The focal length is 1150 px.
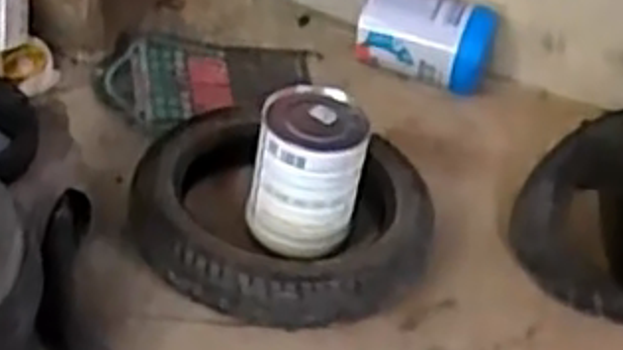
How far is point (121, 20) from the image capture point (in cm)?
169.3

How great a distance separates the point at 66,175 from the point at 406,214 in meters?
0.437

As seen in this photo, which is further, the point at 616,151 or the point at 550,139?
the point at 550,139

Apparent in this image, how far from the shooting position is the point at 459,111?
172.3 centimetres

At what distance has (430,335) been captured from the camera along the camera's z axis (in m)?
1.339

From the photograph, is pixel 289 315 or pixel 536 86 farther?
pixel 536 86

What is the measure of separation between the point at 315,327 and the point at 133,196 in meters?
0.277

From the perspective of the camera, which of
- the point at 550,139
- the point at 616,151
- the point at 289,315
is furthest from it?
the point at 550,139

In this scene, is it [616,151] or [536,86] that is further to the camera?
[536,86]

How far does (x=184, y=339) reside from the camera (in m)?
1.295

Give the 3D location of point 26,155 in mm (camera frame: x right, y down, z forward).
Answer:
(-366, -25, 1465)

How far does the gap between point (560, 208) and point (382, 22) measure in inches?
15.40

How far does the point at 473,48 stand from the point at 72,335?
0.729 metres

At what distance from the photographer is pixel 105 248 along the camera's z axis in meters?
1.379

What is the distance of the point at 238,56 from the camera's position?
1733 millimetres

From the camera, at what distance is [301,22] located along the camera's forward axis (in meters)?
1.826

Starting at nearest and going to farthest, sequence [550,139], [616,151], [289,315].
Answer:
[289,315], [616,151], [550,139]

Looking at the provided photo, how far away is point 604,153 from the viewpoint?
4.974 ft

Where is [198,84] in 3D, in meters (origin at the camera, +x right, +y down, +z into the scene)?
(-0.164, -0.132, 1.668)

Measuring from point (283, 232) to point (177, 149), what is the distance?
0.581ft

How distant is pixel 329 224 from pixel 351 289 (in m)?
0.109

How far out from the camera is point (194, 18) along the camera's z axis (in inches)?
70.79

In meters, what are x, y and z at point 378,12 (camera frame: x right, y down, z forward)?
(0.098, -0.237, 1.691)
